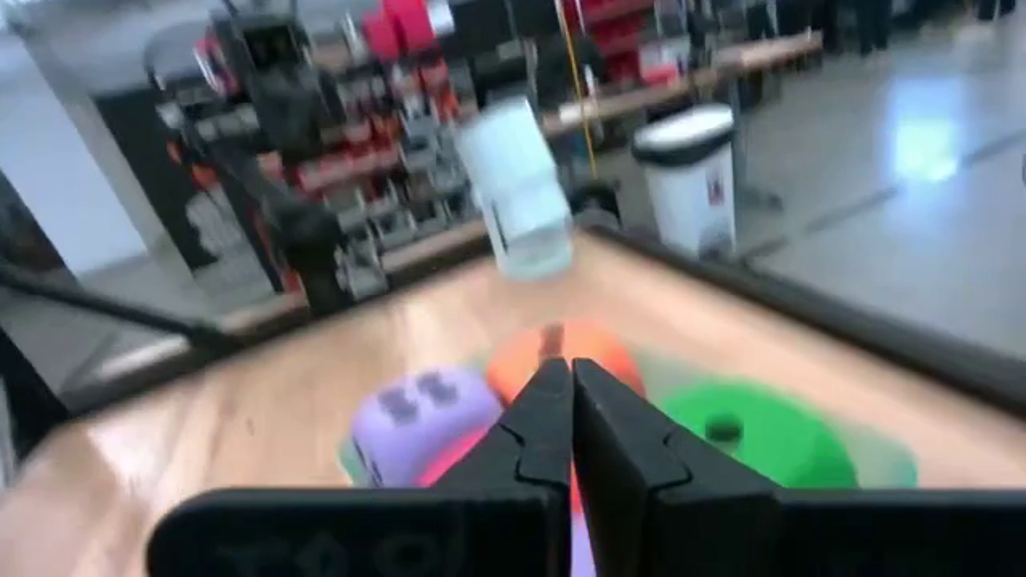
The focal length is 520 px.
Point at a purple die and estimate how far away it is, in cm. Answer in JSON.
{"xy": [436, 406], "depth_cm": 29.4}
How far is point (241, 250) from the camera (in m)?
2.525
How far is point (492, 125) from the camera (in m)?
0.588
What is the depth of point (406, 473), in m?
0.268
